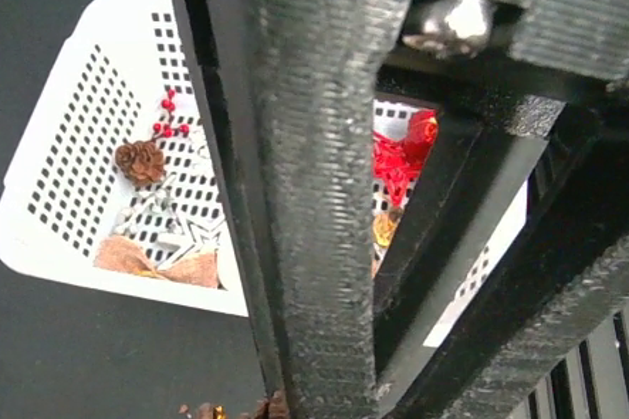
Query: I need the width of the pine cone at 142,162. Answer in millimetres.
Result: It's about 38 millimetres across.
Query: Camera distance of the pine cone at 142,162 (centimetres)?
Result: Looks like 47 centimetres.
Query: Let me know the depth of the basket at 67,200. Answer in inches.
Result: About 17 inches.
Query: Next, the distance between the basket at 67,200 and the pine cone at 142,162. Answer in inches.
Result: I'd say 3 inches.
